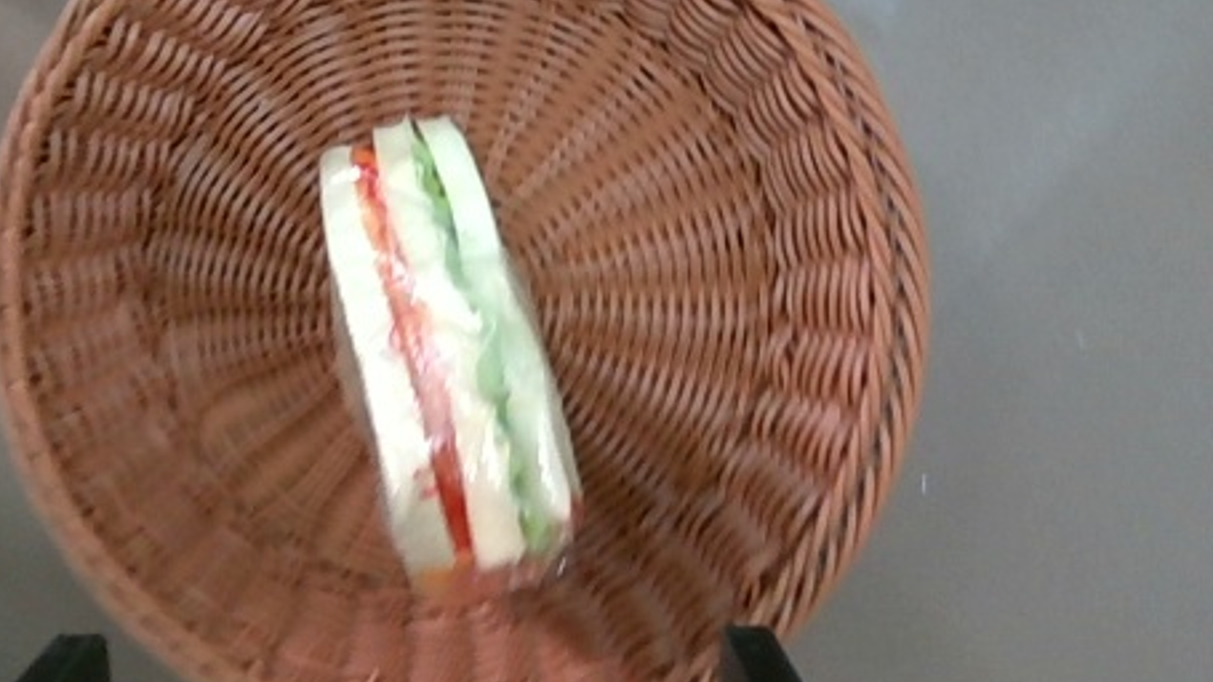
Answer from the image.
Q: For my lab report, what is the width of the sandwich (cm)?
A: about 4.9 cm
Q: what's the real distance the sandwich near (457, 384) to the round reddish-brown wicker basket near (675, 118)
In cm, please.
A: about 13.0 cm
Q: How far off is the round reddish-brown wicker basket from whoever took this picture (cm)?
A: about 34.5 cm
